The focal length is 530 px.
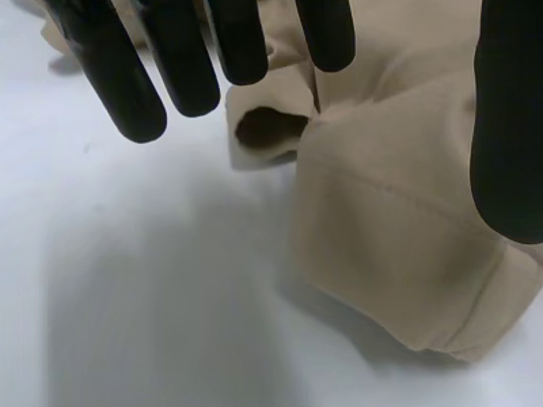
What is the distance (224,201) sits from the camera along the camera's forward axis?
35.4 cm

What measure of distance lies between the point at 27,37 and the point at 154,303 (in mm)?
337

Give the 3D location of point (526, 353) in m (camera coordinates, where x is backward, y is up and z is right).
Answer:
(-0.259, -0.075, 0.127)

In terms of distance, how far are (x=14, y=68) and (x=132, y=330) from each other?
29.8 cm

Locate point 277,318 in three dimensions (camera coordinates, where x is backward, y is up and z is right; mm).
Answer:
(-294, -62, 4)

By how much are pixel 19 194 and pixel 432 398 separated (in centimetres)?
29.1

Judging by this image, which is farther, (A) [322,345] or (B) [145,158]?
(B) [145,158]

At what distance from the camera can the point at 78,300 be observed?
0.31 meters

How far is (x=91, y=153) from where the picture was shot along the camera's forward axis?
39.4 cm

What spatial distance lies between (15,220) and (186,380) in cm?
16.6

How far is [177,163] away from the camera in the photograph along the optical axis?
1.249 ft

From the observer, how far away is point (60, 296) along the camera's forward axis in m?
0.31

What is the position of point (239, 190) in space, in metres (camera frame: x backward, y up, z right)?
(-0.358, 0.009, -0.021)

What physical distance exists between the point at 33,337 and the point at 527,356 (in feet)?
0.85

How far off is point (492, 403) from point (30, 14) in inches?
21.12

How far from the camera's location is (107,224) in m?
0.35

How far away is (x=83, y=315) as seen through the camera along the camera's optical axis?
30.5cm

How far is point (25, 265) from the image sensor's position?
0.33m

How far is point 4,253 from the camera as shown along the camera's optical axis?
13.33 inches
